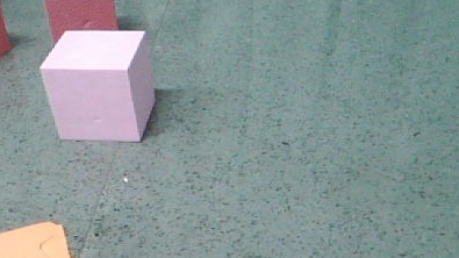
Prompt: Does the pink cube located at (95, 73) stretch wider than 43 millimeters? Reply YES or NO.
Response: YES

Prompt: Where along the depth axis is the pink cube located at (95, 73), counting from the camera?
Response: Around 392 millimeters

